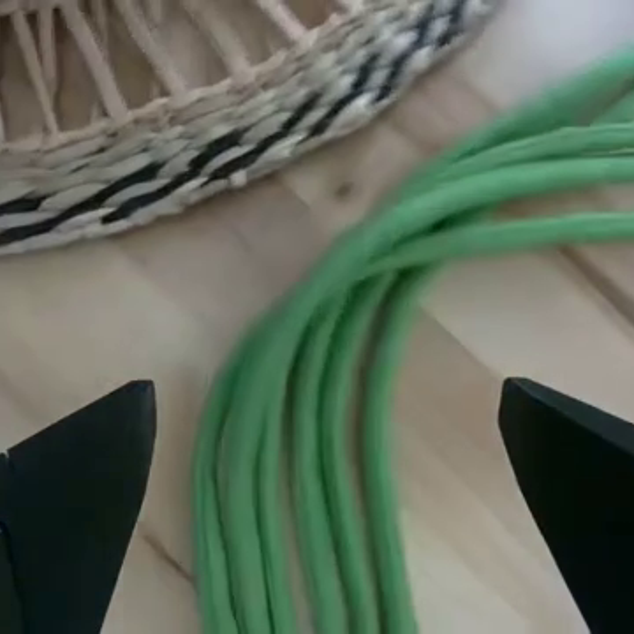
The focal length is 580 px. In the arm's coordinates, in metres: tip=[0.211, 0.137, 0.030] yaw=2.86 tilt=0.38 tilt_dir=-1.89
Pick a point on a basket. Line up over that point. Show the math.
Basket: pixel (83, 124)
Going straight down, the gripper lands at: (326, 391)
Offset right in the picture: about -0.067 m
Offset up in the picture: about 0.073 m
Picture right, in the arm's axes = (cos(yaw), sin(yaw)) = (cos(2.86), sin(2.86)) = (-0.961, 0.278)
Picture up, in the arm's axes = (-sin(yaw), cos(yaw)) = (-0.278, -0.961)
Move = offset right * picture right + offset up * picture up = -0.067 * (-0.961, 0.278) + 0.073 * (-0.278, -0.961) = (0.044, -0.089) m
New position = tip + move = (0.211, 0.137) + (0.044, -0.089) = (0.255, 0.048) m
Length of the move = sqrt(0.044^2 + (-0.089)^2) = 0.099 m
Already lined up (within 0.02 m)? 0.099 >= 0.02, so no
